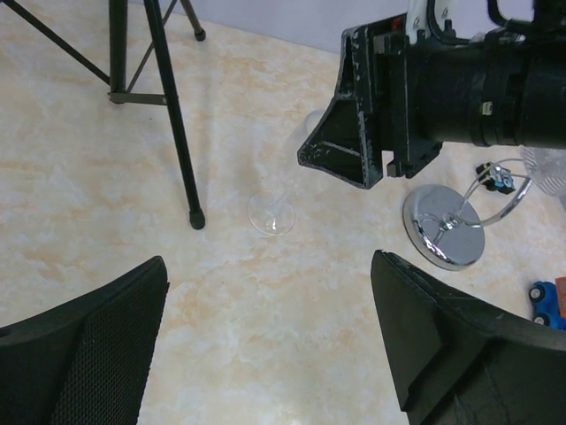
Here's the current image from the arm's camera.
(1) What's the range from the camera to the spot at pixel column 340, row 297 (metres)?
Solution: It's roughly 0.501 metres from the lens.
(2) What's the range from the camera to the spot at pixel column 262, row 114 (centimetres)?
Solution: It's about 59.7 centimetres away.
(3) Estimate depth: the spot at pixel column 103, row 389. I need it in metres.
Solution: The spot at pixel column 103, row 389 sits about 0.090 metres away.
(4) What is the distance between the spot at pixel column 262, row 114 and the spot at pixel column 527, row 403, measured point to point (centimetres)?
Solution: It's about 57.1 centimetres.
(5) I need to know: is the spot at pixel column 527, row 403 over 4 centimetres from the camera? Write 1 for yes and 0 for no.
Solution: 1
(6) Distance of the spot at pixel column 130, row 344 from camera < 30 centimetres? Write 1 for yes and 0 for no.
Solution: 1
